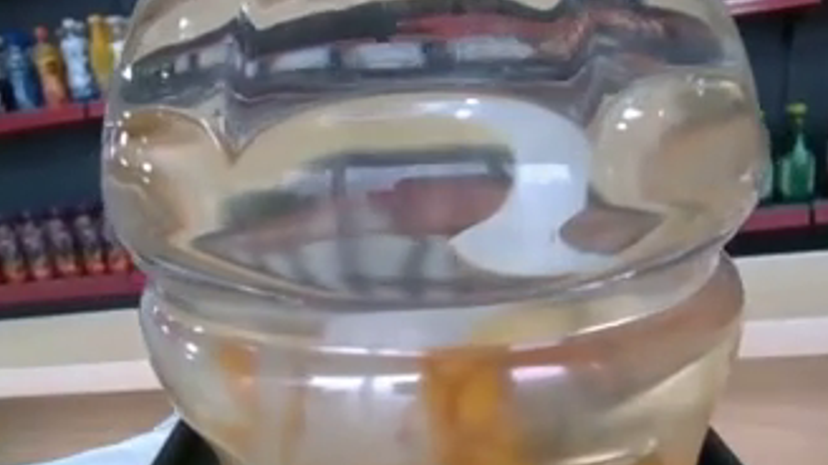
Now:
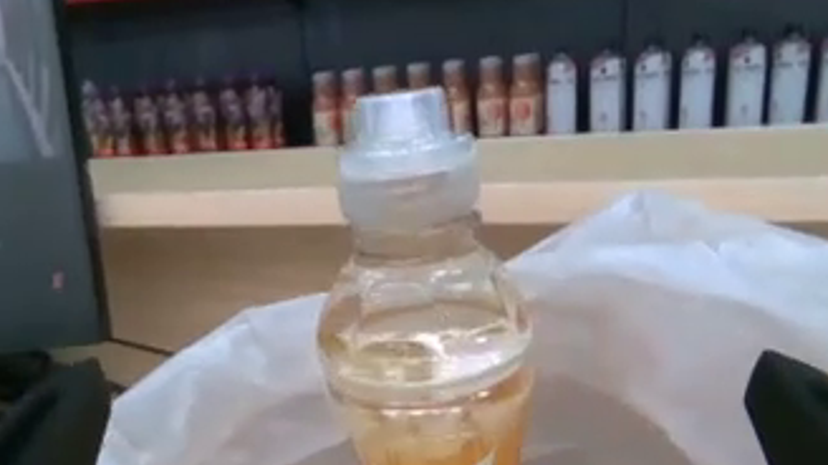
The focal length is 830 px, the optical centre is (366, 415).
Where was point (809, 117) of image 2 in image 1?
hidden
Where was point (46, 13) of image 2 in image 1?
out of view
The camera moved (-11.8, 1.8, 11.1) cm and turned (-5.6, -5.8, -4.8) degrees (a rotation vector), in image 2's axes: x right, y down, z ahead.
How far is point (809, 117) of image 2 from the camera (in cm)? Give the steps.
Match in image 1: hidden, so can't triangulate
Estimated depth ≈ 162.3 cm
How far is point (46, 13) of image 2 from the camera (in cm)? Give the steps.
Match in image 1: out of view, so can't triangulate
Estimated depth ≈ 42.6 cm
